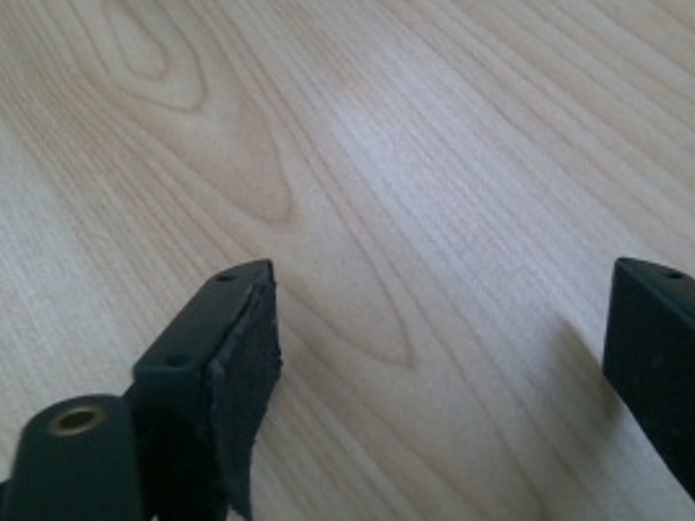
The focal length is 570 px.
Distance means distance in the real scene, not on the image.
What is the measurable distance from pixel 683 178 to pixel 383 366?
0.08 m

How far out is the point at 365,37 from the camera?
14.2 cm

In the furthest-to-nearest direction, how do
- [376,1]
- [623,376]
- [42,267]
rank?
[376,1] → [42,267] → [623,376]

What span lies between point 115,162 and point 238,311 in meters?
0.07

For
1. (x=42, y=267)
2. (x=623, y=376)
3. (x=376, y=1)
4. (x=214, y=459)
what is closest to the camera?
(x=214, y=459)

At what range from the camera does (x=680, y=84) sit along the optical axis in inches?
5.20

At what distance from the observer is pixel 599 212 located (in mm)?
119

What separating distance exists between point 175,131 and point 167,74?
1.7 centimetres

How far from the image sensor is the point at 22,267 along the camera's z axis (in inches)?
4.71

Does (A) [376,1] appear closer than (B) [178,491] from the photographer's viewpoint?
No

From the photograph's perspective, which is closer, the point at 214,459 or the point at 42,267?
the point at 214,459

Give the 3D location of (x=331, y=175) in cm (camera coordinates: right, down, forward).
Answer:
(-0.3, -1.9, 12.6)

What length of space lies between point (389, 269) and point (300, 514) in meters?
0.05

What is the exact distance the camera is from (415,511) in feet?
0.32

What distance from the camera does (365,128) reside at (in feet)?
0.43

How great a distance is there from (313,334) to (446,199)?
0.04m

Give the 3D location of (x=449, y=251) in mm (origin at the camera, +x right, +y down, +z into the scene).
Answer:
(21, -2, 117)

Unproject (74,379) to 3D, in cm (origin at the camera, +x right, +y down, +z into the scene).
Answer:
(-5.1, 2.2, 11.0)

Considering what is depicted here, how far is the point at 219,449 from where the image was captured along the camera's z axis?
0.218 feet

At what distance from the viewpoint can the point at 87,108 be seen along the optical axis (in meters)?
0.14

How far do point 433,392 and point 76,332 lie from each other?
0.228 ft

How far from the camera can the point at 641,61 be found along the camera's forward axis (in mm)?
135
